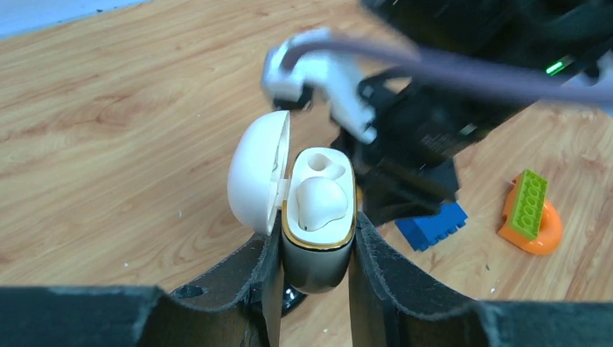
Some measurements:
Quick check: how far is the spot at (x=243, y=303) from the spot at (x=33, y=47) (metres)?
0.502

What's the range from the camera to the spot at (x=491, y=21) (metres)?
0.167

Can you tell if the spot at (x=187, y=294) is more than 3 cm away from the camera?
Yes.

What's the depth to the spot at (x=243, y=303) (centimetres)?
6.8

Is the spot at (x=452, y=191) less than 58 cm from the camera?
Yes.

